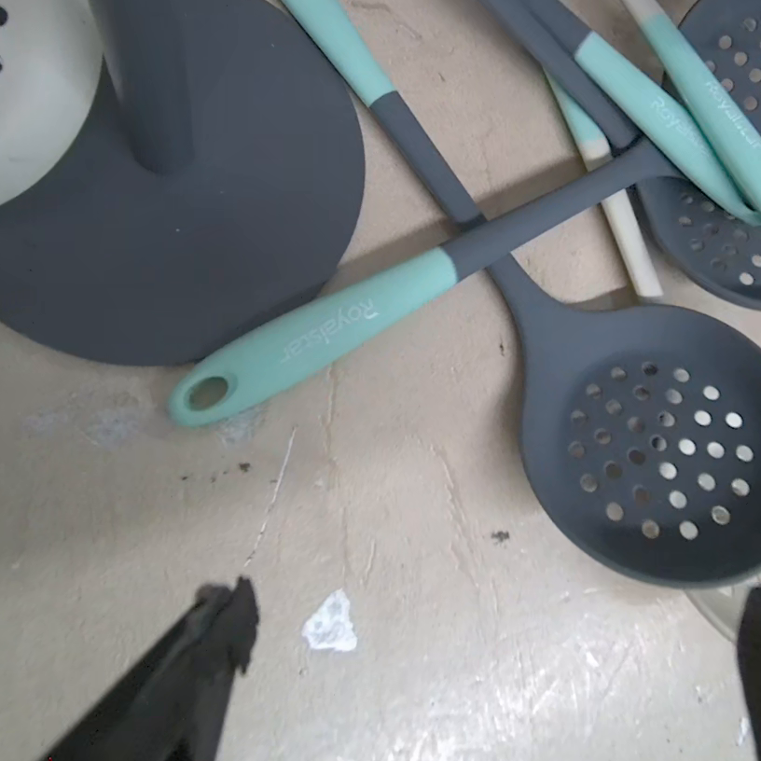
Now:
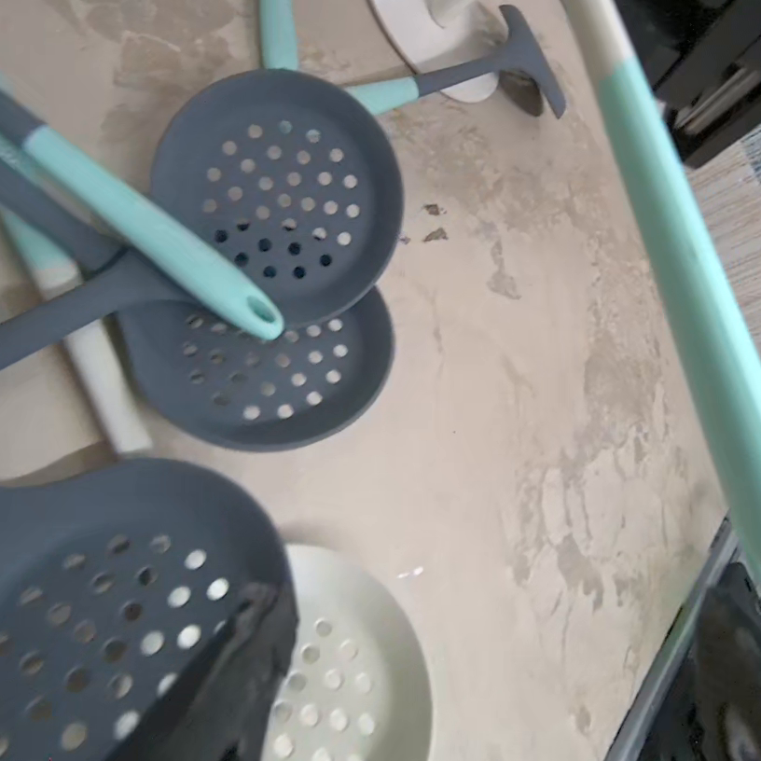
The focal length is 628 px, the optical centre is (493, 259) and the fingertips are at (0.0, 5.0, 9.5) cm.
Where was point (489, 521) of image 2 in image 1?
out of view
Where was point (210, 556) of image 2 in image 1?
[722, 393]
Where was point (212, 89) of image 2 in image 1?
out of view
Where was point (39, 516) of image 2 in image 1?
[597, 332]
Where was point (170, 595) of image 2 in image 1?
[695, 415]
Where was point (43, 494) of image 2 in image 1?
[598, 317]
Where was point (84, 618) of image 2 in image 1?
[633, 415]
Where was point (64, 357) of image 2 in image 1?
[602, 216]
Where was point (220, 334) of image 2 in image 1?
[708, 211]
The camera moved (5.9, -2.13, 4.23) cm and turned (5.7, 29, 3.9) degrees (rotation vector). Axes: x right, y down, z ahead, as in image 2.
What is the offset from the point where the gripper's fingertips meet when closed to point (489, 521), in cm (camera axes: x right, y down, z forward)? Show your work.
In image 1: out of view, so can't triangulate
Depth by eye ≈ 34.7 cm
Right of the camera ≈ -0.2 cm
Down from the camera ≈ 13.6 cm
From the fingertips = (right, down, depth) - fingertips = (-0.2, 13.6, 34.7) - (0.0, 5.0, 9.5) = (-0.2, 8.6, 25.2) cm
Is that point where the fingertips would close? no
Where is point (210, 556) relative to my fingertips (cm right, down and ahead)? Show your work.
In image 1: (722, 393)
Lens distortion: small
Corrected for the turn = (722, 393) rotated by (-5.7, -29, -3.9) degrees = (406, 447)
Disparity in x = 406 - 210 = 196 px
Pixels from centre = 406 - 493 = -87 px
Depth = (focal length × move right - pixels from centre × move ahead) / disparity = (628 × 5.9 - (-87) × 4.23) / 196 = (3705.2 - (-368.01)) / 196 = 4073.21 / 196 = 20.8 cm
Right of the camera ≈ -9.3 cm
Down from the camera ≈ 9.2 cm
From the fingertips = (right, down, depth) - fingertips = (-9.3, 9.2, 20.8) - (0.0, 5.0, 9.5) = (-9.3, 4.2, 11.3) cm
Is that point where the fingertips would close? no
